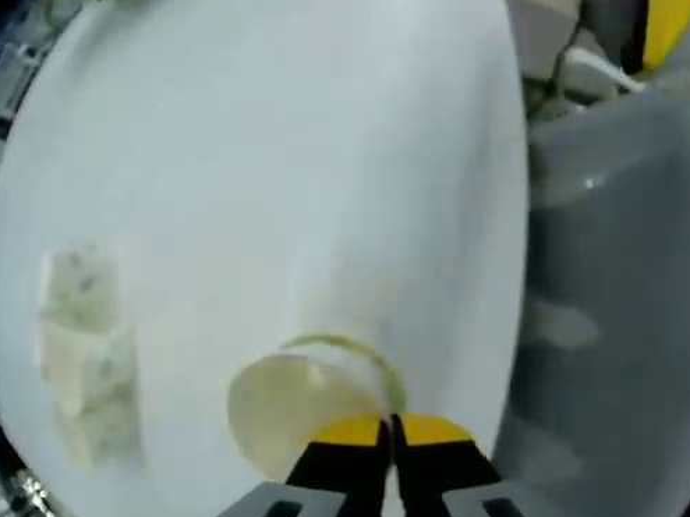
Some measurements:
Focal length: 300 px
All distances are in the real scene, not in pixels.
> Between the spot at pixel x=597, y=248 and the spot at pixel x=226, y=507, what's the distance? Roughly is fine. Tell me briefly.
419 millimetres
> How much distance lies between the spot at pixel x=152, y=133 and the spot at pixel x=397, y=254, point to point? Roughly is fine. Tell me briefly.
~273 millimetres
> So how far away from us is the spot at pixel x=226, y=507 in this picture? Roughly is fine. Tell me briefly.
Estimated at 203 millimetres.
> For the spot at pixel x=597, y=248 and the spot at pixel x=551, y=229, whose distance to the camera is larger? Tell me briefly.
The spot at pixel x=551, y=229 is more distant.
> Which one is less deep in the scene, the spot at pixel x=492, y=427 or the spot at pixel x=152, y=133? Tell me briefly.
The spot at pixel x=492, y=427 is closest.
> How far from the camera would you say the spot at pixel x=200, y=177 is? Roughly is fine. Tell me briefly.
It's 228 millimetres away.
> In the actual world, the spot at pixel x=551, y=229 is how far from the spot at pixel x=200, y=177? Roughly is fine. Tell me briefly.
It comes to 306 millimetres.
